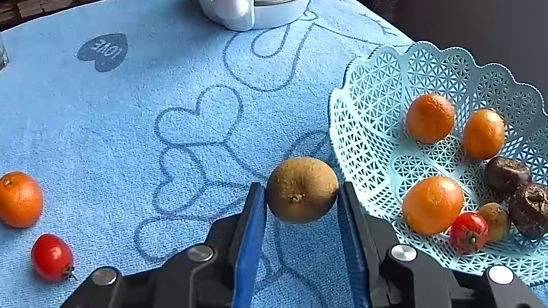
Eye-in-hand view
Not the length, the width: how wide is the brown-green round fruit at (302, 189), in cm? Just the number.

3

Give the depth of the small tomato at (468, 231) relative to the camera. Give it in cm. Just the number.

17

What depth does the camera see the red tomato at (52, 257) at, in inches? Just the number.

5

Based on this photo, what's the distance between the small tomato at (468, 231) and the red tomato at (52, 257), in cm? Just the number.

25

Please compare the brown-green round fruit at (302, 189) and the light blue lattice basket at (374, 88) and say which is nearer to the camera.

brown-green round fruit

